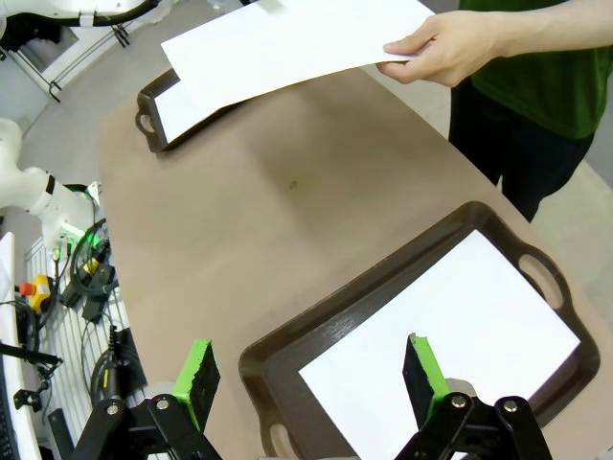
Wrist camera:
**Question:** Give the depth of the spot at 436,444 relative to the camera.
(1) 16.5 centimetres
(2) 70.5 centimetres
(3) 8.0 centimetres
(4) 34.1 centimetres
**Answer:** (3)

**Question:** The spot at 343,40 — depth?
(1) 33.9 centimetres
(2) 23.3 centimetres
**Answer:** (1)

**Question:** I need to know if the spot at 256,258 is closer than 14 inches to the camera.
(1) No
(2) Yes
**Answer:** (1)

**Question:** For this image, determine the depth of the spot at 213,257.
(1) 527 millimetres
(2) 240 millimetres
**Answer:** (1)

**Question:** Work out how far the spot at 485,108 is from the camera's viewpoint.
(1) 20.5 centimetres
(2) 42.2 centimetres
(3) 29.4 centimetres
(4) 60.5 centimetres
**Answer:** (4)

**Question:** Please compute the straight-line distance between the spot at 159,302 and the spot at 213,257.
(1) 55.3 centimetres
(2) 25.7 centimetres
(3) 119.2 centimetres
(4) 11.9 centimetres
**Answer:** (4)

